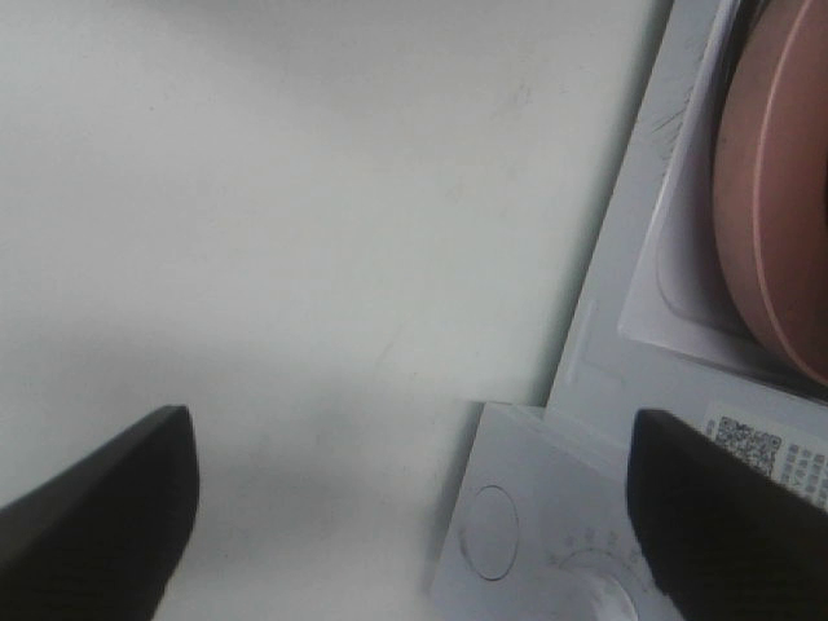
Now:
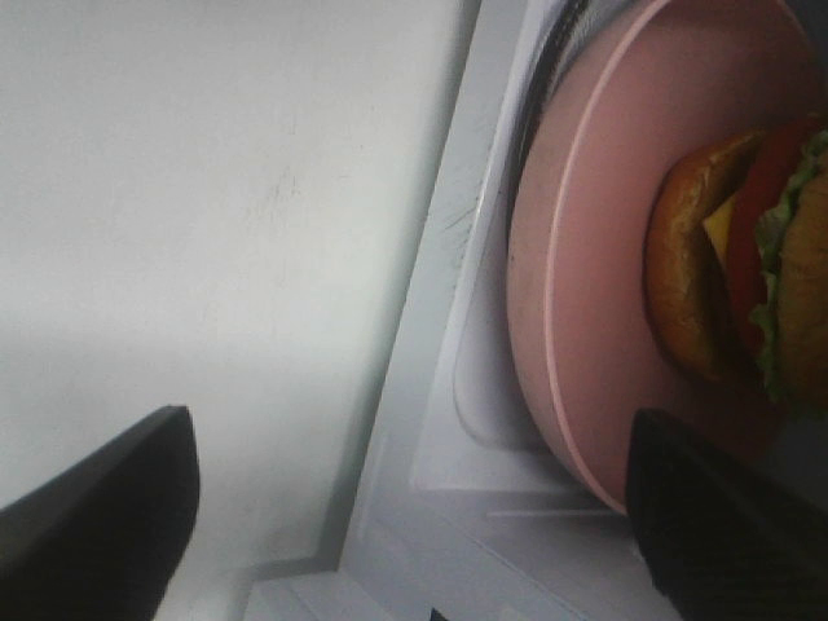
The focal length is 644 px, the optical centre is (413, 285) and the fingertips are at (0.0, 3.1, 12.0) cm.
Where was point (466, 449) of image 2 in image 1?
[665, 316]
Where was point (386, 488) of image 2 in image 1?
[594, 339]
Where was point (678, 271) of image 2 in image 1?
out of view
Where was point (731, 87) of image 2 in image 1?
out of view
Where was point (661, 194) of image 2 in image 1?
out of view
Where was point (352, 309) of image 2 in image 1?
[564, 204]
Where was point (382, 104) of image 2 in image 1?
[599, 32]
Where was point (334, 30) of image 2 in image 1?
out of view
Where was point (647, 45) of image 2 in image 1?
out of view
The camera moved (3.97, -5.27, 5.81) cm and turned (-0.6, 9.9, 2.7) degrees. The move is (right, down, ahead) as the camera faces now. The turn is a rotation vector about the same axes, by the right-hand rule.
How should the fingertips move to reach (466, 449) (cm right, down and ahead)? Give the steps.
Match in image 1: (665, 316)
Lens distortion: small
With the camera's turn undone = (665, 316) rotated by (0.6, -9.9, -2.7) degrees = (545, 299)
Shift in y = 299 - 449 = -150 px
Pixels from centre = 299 - 285 = 14 px
Depth = (focal length * move down - pixels from centre * move ahead) / shift = (644 * (-5.27) - 14 * 5.81) / (-150) = (-3393.88 - 81.34) / (-150) = -3475.22 / (-150) = 23.2 cm
Right of the camera = (x - centre x) * depth / focal length = (466 - 413) * 23.2 / 644 = 1.9 cm
Down from the camera = (y - centre y) * depth / focal length = (449 - 285) * 23.2 / 644 = 5.9 cm
From the fingertips = (right, down, depth) - fingertips = (1.9, 5.9, 23.2) - (0.0, 3.1, 12.0) = (1.9, 2.8, 11.2) cm
Is that point where the fingertips would close? no
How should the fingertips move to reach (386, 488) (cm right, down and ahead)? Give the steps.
Match in image 1: (594, 339)
Lens distortion: small
With the camera's turn undone = (594, 339) rotated by (0.6, -9.9, -2.7) degrees = (480, 325)
Shift in y = 325 - 488 = -163 px
Pixels from centre = 325 - 285 = 40 px
Depth = (focal length * move down - pixels from centre * move ahead) / shift = (644 * (-5.27) - 40 * 5.81) / (-163) = (-3393.88 - 232.4) / (-163) = -3626.28 / (-163) = 22.2 cm
Right of the camera = (x - centre x) * depth / focal length = (386 - 413) * 22.2 / 644 = -0.9 cm
Down from the camera = (y - centre y) * depth / focal length = (488 - 285) * 22.2 / 644 = 7.0 cm
From the fingertips = (right, down, depth) - fingertips = (-0.9, 7.0, 22.2) - (0.0, 3.1, 12.0) = (-0.9, 3.9, 10.2) cm
Is that point where the fingertips would close? no
